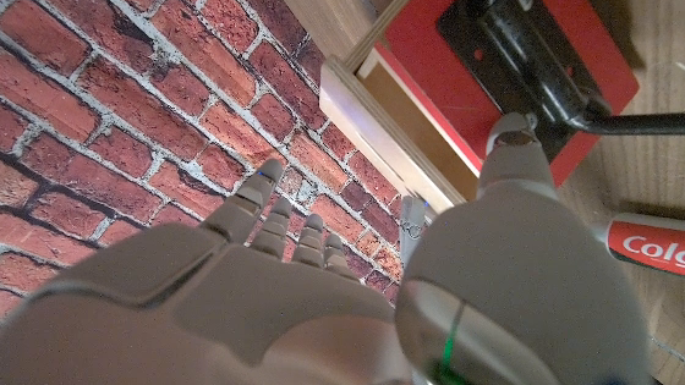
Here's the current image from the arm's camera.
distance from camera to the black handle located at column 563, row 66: 0.12 meters
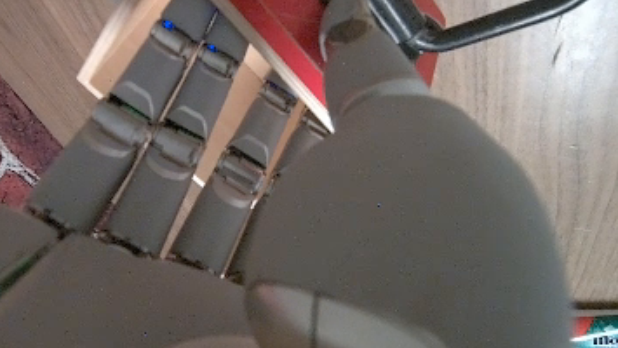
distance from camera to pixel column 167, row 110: 0.11 meters
